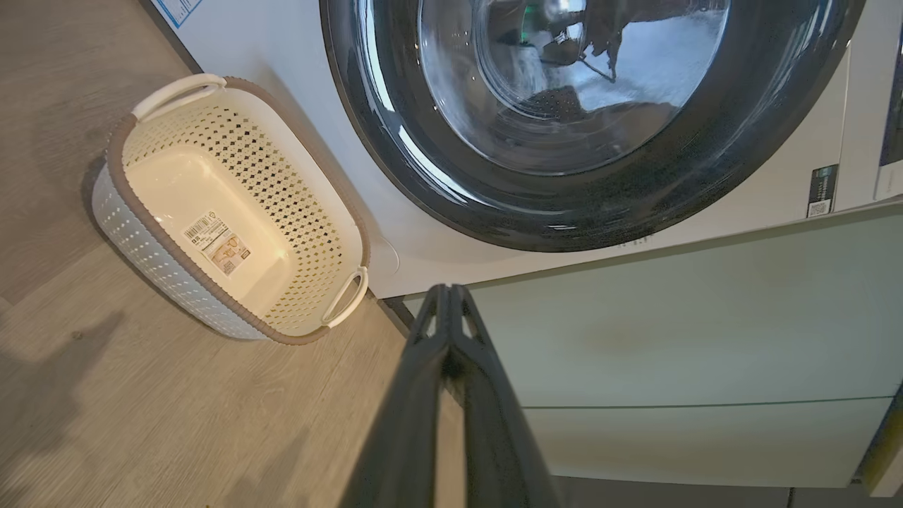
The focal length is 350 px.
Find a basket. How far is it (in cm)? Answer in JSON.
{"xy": [296, 212], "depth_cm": 52.8}
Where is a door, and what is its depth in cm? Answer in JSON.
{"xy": [564, 219], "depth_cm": 43.0}
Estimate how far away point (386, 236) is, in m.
0.578
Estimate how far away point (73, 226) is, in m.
0.343
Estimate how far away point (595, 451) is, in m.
0.878
